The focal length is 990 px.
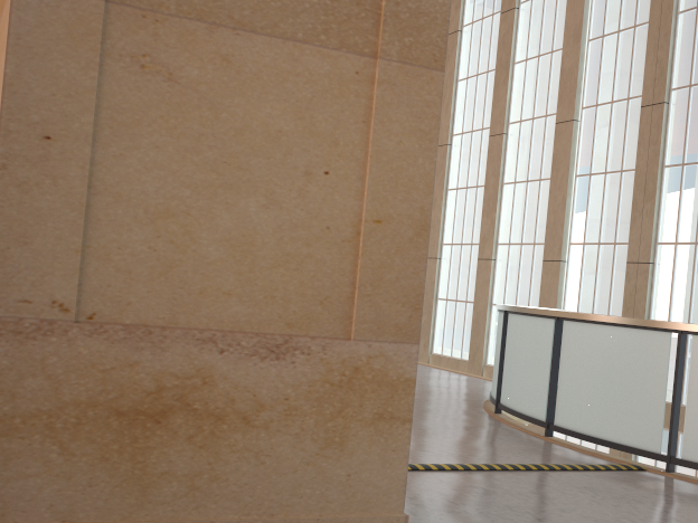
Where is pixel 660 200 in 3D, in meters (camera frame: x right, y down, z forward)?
(6.74, -1.33, 21.01)

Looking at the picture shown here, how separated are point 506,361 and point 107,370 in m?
9.77

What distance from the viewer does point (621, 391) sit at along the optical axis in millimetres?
12001

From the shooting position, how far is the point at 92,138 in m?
6.55

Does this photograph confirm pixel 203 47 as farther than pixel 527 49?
No

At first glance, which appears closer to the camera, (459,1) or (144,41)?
(144,41)

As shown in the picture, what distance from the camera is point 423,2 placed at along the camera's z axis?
7.40m

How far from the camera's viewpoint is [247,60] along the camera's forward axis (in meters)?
6.93

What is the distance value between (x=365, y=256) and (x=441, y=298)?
900 inches

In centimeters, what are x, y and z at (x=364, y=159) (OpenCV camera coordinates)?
(11, -75, 727)

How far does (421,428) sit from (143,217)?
7550 mm

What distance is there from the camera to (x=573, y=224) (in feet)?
78.7

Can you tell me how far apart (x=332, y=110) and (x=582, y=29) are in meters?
18.6

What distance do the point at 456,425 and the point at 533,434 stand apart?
1.10m

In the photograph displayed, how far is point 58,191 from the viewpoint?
254 inches

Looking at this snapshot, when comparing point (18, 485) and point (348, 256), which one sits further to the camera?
point (348, 256)

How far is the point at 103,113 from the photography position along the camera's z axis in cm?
657

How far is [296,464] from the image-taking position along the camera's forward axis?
707 centimetres

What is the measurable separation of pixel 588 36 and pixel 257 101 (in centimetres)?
1888

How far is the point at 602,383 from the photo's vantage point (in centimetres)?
1234

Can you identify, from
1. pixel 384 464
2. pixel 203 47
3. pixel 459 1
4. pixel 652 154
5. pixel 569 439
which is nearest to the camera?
pixel 203 47

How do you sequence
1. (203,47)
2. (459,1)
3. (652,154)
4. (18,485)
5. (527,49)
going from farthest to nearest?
(459,1)
(527,49)
(652,154)
(203,47)
(18,485)

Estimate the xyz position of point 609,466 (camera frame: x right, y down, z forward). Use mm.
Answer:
(3007, 2378, 11198)
